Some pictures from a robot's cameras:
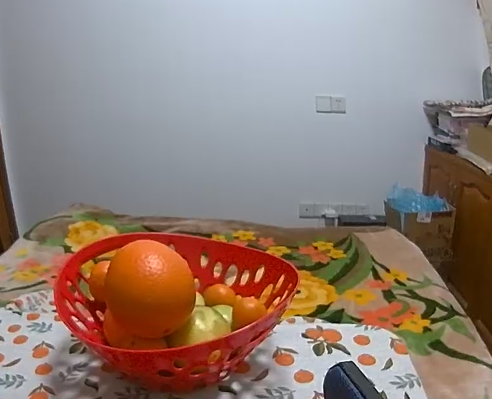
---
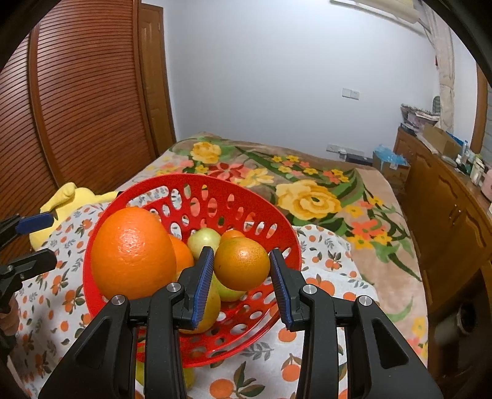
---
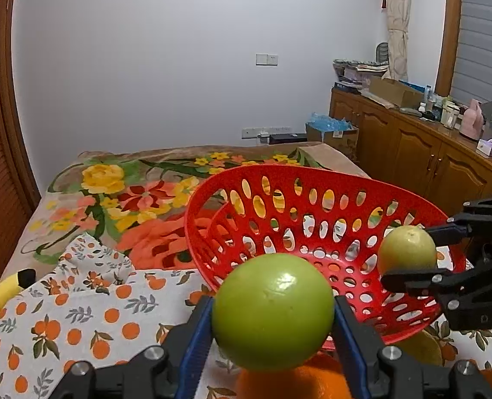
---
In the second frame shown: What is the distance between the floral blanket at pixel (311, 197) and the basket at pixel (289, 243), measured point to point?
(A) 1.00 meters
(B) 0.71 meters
B
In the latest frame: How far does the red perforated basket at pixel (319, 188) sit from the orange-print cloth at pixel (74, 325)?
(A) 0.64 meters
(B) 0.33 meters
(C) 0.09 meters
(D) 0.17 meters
B
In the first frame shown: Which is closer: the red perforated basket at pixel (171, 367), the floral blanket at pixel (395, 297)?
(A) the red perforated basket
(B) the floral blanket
A
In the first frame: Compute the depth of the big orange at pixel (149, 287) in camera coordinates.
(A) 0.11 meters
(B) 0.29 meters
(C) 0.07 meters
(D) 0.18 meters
B
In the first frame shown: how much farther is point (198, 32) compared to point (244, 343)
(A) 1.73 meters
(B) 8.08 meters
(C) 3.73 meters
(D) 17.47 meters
A
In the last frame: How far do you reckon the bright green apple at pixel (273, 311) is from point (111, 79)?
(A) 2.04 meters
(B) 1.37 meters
A
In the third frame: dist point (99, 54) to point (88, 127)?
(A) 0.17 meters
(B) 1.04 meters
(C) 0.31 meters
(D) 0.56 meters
D
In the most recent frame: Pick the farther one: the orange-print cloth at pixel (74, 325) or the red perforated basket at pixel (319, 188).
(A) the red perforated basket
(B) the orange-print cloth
A
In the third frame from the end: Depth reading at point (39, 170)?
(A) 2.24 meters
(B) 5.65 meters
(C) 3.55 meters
A
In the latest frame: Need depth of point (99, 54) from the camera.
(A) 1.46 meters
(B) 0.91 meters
A
